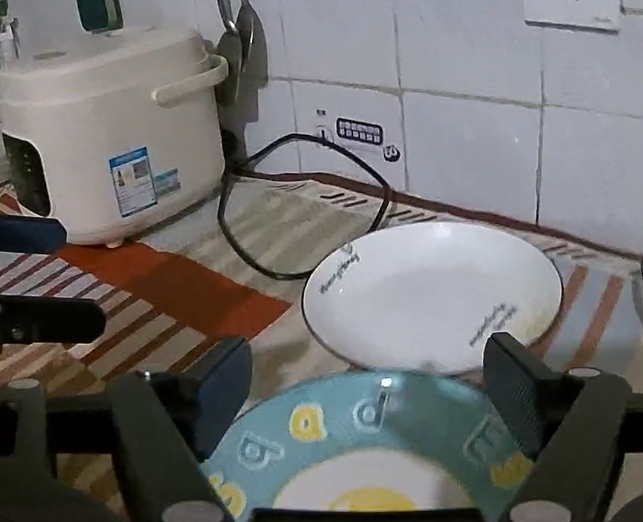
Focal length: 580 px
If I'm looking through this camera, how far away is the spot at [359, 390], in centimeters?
I'd estimate 36.7 centimeters.

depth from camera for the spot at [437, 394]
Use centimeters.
The depth is 34.8 centimeters.

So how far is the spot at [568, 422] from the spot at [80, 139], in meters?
0.569 meters or so.

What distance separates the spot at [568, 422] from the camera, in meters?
Looks like 0.078 meters.

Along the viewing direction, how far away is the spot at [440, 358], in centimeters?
Somewhere near 41.8 centimeters.

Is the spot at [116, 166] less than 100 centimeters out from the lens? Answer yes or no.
Yes.

